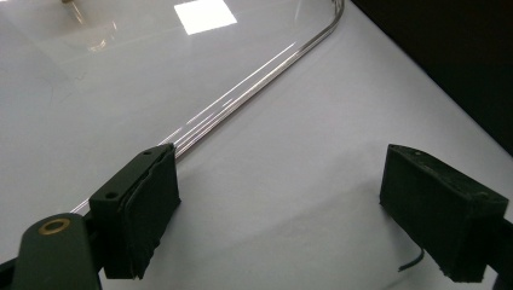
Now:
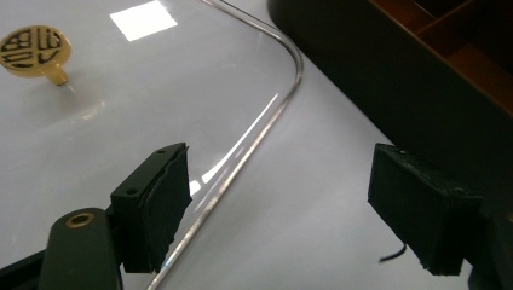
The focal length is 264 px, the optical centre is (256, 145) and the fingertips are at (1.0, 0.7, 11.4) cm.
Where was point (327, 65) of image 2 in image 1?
[375, 5]
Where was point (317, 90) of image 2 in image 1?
[358, 35]
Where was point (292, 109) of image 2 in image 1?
[321, 52]
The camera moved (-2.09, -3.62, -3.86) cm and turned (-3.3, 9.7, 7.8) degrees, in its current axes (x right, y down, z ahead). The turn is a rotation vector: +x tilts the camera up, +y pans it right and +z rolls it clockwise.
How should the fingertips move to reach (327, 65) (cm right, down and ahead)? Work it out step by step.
Same point in image 1: (375, 5)
Lens distortion: small
With the camera's turn undone = (375, 5) rotated by (3.3, -9.7, -7.8) degrees = (308, -19)
Disparity in y = -19 - 65 = -84 px
Pixels from centre = -19 - 145 = -164 px
Depth = (focal length * move down - pixels from centre * move ahead) / disparity = (264 * (-3.62) - (-164) * (-3.86)) / (-84) = (-955.68 - 633.04) / (-84) = -1588.72 / (-84) = 18.9 cm
Right of the camera = (x - centre x) * depth / focal length = (327 - 256) * 18.9 / 264 = 5.1 cm
Down from the camera = (y - centre y) * depth / focal length = (65 - 145) * 18.9 / 264 = -5.7 cm
From the fingertips = (right, down, depth) - fingertips = (5.1, -5.7, 18.9) - (1.0, 0.7, 11.4) = (4.1, -6.4, 7.5) cm
Between the fingers? no
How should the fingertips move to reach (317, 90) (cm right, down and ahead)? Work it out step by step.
Same point in image 1: (358, 35)
Lens distortion: small
With the camera's turn undone = (358, 35) rotated by (3.3, -9.7, -7.8) degrees = (295, 12)
Disparity in y = 12 - 90 = -78 px
Pixels from centre = 12 - 145 = -133 px
Depth = (focal length * move down - pixels from centre * move ahead) / disparity = (264 * (-3.62) - (-133) * (-3.86)) / (-78) = (-955.68 - 513.38) / (-78) = -1469.06 / (-78) = 18.8 cm
Right of the camera = (x - centre x) * depth / focal length = (317 - 256) * 18.8 / 264 = 4.3 cm
Down from the camera = (y - centre y) * depth / focal length = (90 - 145) * 18.8 / 264 = -3.9 cm
From the fingertips = (right, down, depth) - fingertips = (4.3, -3.9, 18.8) - (1.0, 0.7, 11.4) = (3.3, -4.6, 7.4) cm
Between the fingers? no
